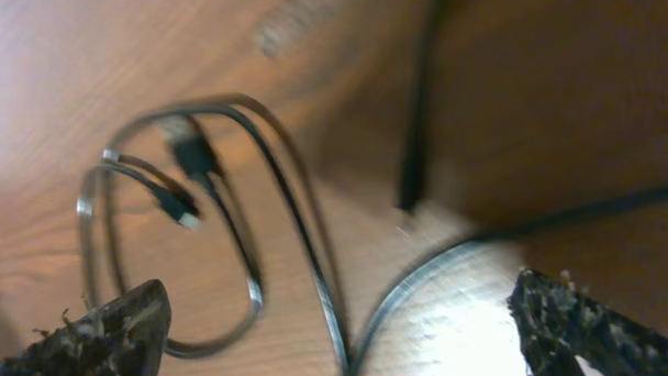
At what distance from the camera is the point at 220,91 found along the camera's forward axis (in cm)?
16.8

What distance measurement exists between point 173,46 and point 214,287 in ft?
0.416

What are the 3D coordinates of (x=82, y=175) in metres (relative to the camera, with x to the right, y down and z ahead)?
(-0.173, -0.009, 0.242)

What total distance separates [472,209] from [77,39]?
0.266 meters

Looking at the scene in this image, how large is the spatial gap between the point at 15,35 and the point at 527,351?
39.1 centimetres

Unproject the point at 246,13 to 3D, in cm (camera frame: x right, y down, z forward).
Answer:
(-3.9, -7.7, 15.6)

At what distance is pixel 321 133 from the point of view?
0.142 metres

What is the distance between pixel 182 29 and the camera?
178 millimetres

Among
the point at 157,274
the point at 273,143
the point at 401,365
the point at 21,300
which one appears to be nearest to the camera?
the point at 401,365

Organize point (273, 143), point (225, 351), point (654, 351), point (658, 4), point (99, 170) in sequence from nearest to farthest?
point (654, 351) < point (658, 4) < point (273, 143) < point (225, 351) < point (99, 170)

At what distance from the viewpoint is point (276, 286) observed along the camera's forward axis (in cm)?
16.0

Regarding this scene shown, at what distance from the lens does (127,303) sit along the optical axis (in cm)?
7.9

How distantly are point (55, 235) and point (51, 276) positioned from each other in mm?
37

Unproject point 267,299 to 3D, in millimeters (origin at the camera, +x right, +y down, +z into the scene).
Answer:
(-31, 51, 164)

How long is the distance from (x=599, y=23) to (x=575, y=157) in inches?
1.42

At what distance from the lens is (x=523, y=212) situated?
10.8 centimetres

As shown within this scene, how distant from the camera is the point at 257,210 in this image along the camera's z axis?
0.162 metres

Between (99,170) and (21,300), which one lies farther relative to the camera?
(21,300)

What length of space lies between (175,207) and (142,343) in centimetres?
11.2

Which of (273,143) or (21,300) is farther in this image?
(21,300)

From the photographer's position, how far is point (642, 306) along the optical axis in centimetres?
9.5

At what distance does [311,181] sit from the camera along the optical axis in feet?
0.480

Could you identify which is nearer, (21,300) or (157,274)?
(157,274)
